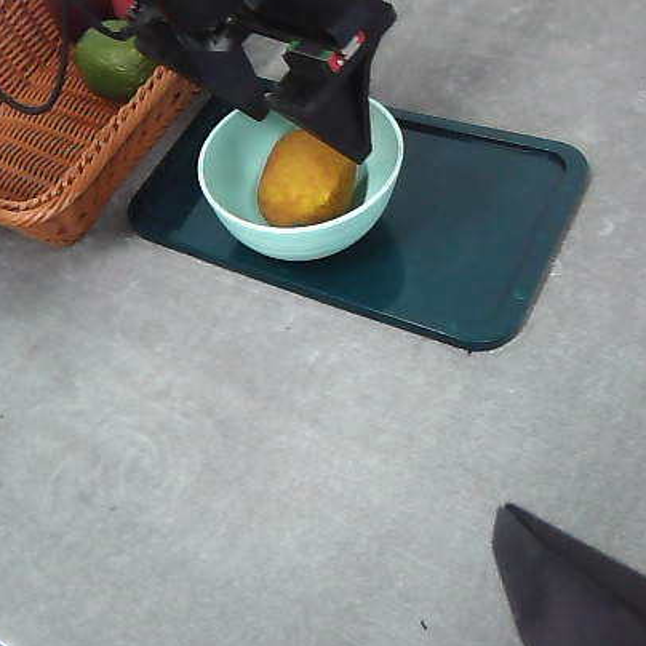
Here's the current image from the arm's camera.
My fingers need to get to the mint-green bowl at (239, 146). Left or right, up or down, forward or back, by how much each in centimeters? 0.6 centimetres to the right, then 3.1 centimetres up, then 36.5 centimetres forward
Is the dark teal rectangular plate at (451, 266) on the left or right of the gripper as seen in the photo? Right
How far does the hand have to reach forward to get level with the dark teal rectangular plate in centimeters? 31.3 centimetres
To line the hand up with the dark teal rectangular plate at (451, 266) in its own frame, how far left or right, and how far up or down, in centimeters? 13.2 centimetres to the right, then 3.3 centimetres down
